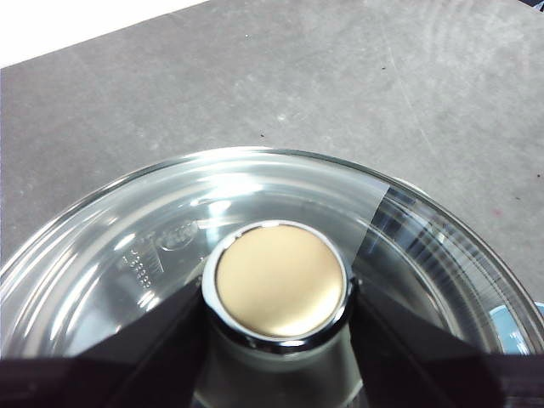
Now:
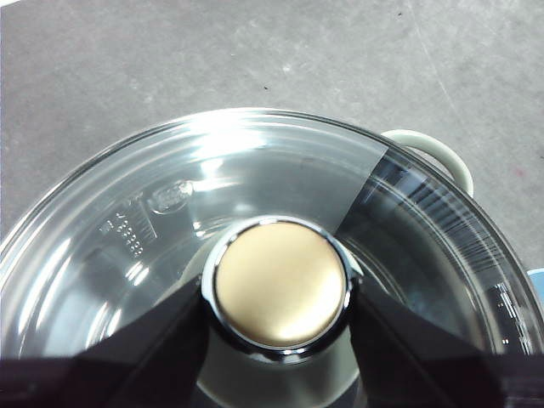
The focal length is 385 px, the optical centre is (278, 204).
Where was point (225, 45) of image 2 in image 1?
[225, 97]
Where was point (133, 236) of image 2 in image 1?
[143, 271]
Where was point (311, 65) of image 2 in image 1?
[303, 114]
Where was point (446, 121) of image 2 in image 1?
[428, 166]
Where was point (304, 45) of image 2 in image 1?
[297, 97]
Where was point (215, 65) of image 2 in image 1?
[216, 114]
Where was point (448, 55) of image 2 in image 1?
[428, 105]
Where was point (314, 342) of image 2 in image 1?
moved
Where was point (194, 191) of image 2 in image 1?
[199, 229]
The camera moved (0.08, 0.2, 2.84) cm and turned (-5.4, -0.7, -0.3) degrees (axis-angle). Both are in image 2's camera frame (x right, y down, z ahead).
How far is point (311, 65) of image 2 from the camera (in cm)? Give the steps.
Match in image 1: (303, 114)
Lens distortion: small
Without the rotation = (303, 114) rotated by (5.4, 0.7, 0.3) degrees = (309, 75)
Shift in y = 75 - 65 = 10 px
Pixels from centre = 75 - 204 = -129 px
Depth = (focal length · move down - pixels from centre · move ahead) / shift = (385 · 0.2 - (-129) · 2.84) / 10 = (77 - (-366.36)) / 10 = 443.36 / 10 = 44.3 cm
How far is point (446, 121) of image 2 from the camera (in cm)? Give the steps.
Match in image 1: (428, 166)
Lens distortion: small
Without the rotation = (428, 166) rotated by (5.4, 0.7, 0.3) degrees = (436, 129)
Shift in x = 436 - 446 = -10 px
Pixels from centre = 436 - 278 = 158 px
Depth = (focal length · move right - pixels from centre · move ahead) / shift = (385 · 0.08 - 158 · 2.84) / (-10) = (30.8 - 448.72) / (-10) = -417.92 / (-10) = 41.8 cm
